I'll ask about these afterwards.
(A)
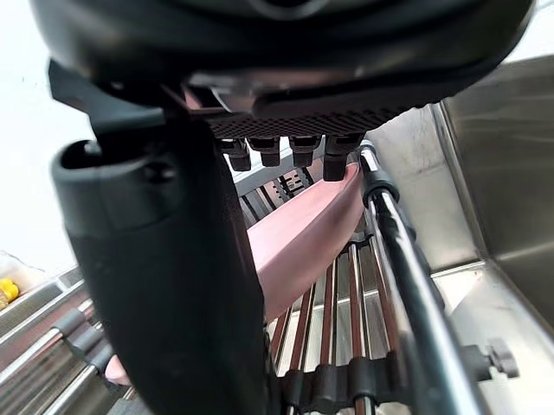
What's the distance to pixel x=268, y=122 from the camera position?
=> The camera is separated from pixel x=268, y=122 by 2.8 inches.
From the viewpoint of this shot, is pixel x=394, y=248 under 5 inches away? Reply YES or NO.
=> YES.
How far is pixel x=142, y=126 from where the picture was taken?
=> The distance between the lens and pixel x=142, y=126 is 2.0 inches.
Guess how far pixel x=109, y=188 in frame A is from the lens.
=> Pixel x=109, y=188 in frame A is at a depth of 1.8 inches.
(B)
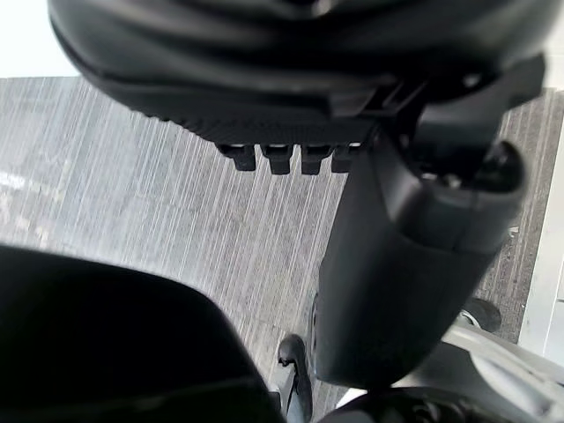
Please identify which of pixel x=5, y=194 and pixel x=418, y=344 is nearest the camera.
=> The nearer to the camera, of pixel x=5, y=194 and pixel x=418, y=344, is pixel x=418, y=344.
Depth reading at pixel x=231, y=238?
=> The range from the camera to pixel x=231, y=238 is 28.7 inches.
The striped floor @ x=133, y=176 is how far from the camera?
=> The striped floor @ x=133, y=176 appears at a camera distance of 35.0 inches.
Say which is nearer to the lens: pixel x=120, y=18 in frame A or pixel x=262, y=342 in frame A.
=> Of pixel x=120, y=18 in frame A and pixel x=262, y=342 in frame A, the lower depth value goes to pixel x=120, y=18 in frame A.
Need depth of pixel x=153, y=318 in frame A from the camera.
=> As far as I can tell, pixel x=153, y=318 in frame A is 2.1 inches from the camera.
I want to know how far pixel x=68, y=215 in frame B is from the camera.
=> From the lens, pixel x=68, y=215 in frame B is about 38.1 inches away.
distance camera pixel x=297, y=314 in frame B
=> The picture puts pixel x=297, y=314 in frame B at a depth of 25.2 inches.
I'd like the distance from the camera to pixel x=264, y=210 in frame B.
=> The distance between the camera and pixel x=264, y=210 in frame B comes out to 27.9 inches.
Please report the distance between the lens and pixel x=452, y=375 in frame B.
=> The distance between the camera and pixel x=452, y=375 in frame B comes out to 4.6 inches.
